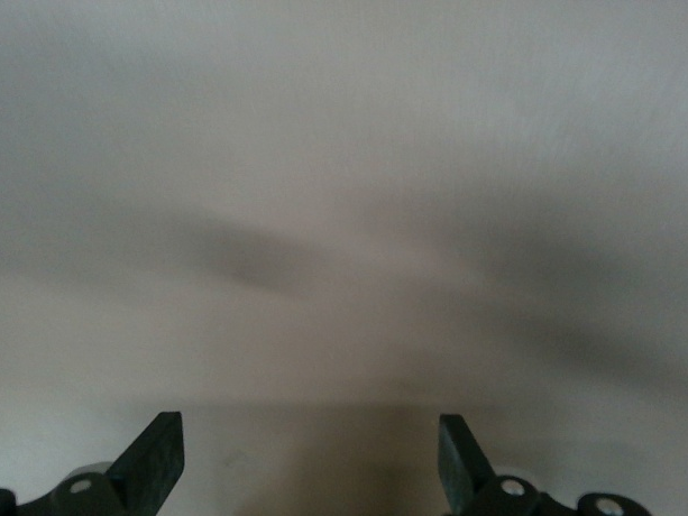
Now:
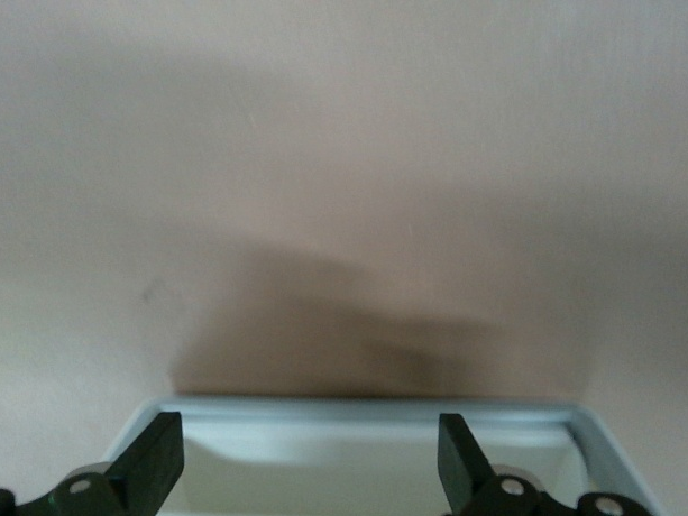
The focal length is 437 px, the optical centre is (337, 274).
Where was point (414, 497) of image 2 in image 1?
out of view
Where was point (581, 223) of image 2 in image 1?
[544, 418]
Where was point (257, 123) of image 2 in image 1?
[332, 359]
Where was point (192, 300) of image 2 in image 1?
[264, 466]
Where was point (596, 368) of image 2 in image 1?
hidden
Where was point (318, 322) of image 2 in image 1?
[359, 479]
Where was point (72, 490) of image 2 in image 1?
on the gripper
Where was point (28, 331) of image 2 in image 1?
hidden
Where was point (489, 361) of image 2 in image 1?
hidden
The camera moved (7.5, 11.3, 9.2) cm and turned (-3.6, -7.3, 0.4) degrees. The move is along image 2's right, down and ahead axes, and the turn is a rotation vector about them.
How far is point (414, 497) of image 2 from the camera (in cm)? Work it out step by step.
Match in image 1: out of view, so can't triangulate
Estimated depth ≈ 29.1 cm
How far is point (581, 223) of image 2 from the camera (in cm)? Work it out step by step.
Match in image 1: (544, 418)
Lens distortion: small
Corrected for the turn = (544, 418) rotated by (3.6, 7.3, -0.4) degrees = (613, 396)
Shift in y = 396 - 223 = 173 px
Pixels from centre = 396 - 274 = 122 px
Depth = (focal length · move down - pixels from centre · move ahead) / shift = (437 · 11.3 - 122 · 9.2) / 173 = (4938.1 - 1122.4) / 173 = 3815.7 / 173 = 22.1 cm
